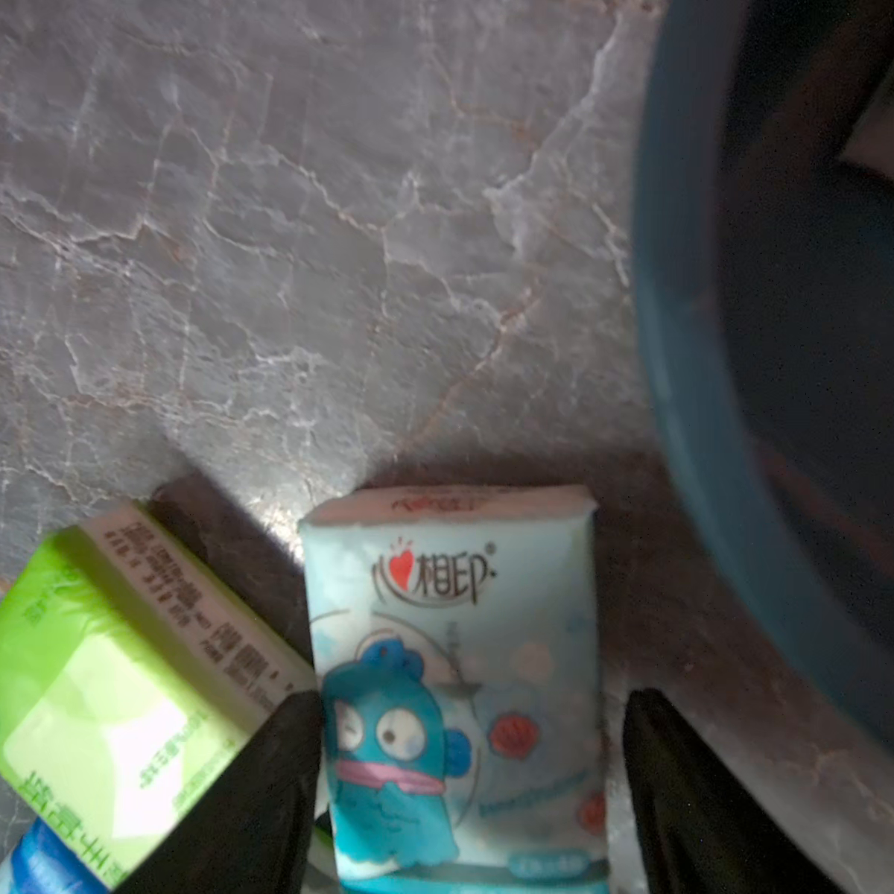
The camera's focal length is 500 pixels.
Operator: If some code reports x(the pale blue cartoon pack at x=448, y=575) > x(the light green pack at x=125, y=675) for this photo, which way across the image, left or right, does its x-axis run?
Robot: right
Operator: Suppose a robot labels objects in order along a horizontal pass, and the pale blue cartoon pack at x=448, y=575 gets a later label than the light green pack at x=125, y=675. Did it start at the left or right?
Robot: left
